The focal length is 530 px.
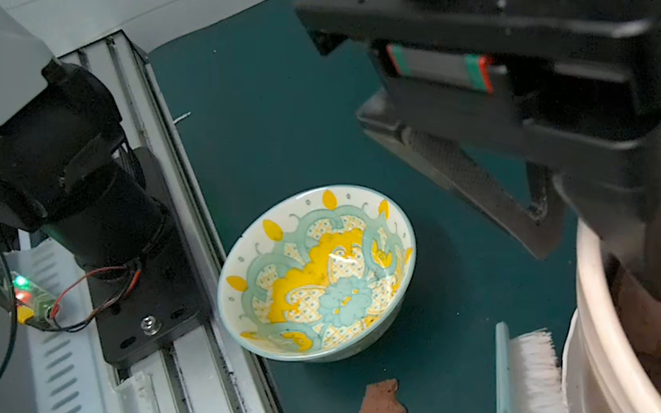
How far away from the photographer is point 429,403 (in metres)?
0.327

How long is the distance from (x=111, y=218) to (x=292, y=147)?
6.15 inches

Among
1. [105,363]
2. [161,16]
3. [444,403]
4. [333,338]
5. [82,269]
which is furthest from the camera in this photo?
[161,16]

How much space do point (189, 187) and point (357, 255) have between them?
7.83 inches

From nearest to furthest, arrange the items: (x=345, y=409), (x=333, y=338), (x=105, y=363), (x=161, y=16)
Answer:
(x=345, y=409)
(x=333, y=338)
(x=105, y=363)
(x=161, y=16)

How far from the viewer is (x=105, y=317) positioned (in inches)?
17.76

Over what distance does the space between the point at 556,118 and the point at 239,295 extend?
0.303 meters

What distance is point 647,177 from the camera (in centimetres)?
9.3

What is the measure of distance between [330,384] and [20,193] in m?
0.212

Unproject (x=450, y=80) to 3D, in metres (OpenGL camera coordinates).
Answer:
(0.028, 0.027, -0.125)

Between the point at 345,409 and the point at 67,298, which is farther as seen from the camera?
the point at 67,298

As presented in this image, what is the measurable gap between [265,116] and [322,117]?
6.1cm

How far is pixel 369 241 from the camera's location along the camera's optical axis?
39.7cm

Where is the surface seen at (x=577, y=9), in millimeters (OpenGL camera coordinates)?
(43, 33, -90)

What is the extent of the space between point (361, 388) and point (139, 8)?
52.7cm

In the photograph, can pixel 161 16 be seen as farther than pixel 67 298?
Yes

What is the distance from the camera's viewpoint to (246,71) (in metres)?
0.629

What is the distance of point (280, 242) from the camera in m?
0.407

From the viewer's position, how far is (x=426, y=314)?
368 mm

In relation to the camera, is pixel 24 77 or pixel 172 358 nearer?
pixel 24 77

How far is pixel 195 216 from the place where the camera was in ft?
1.670

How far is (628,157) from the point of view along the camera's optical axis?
92 millimetres

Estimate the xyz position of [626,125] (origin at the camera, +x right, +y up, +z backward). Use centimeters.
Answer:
(5.6, 1.5, -9.3)
